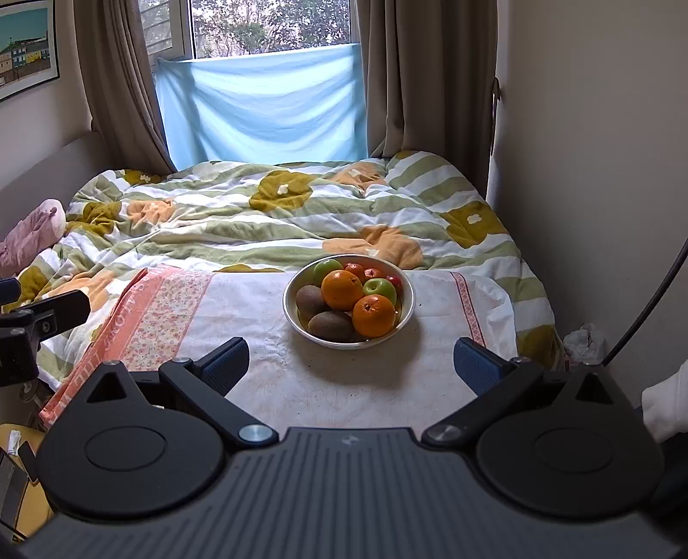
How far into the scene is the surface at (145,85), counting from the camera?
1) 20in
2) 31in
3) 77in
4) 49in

4) 49in

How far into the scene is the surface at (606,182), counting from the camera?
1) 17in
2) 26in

2) 26in

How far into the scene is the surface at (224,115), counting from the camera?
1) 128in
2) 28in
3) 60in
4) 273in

3) 60in

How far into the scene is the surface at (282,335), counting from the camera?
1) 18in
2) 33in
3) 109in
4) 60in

1) 18in

